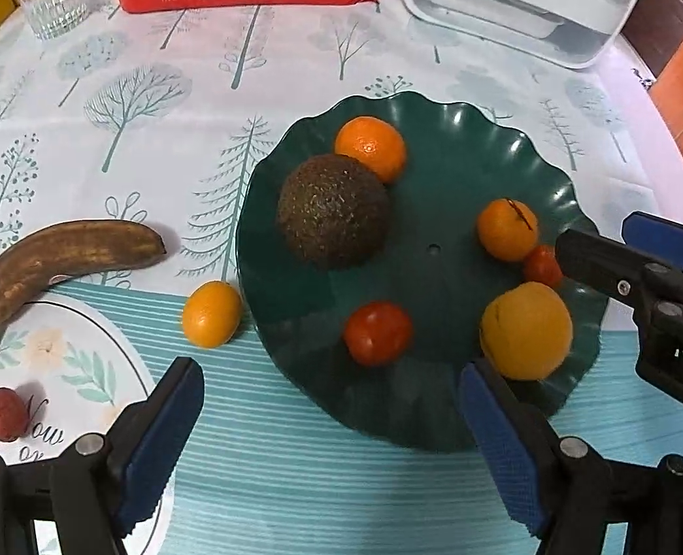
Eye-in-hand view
What's the depth of the avocado at x=333, y=212 in this frame?
From the look of it, the avocado at x=333, y=212 is 191 mm from the camera.
Which is the more faraway one, point x=197, y=397 or the tomato at x=377, y=332?
For point x=197, y=397 versus the tomato at x=377, y=332, the deeper object is the tomato at x=377, y=332.
Report the depth value at the yellow peach at x=525, y=330.
Along the camera's viewing axis, the yellow peach at x=525, y=330 is 187 mm out.
Does the dark green scalloped plate at x=467, y=169 or the brown banana at x=62, y=257 sit farther from the camera?
Of the dark green scalloped plate at x=467, y=169 and the brown banana at x=62, y=257, the camera is farther from the dark green scalloped plate.
How far off is point x=105, y=344 from whoever took this picture?
Relative to the camera, point x=105, y=344 sits at a depth of 207 mm.
Is point x=393, y=248 less than 100 mm from the camera?
no
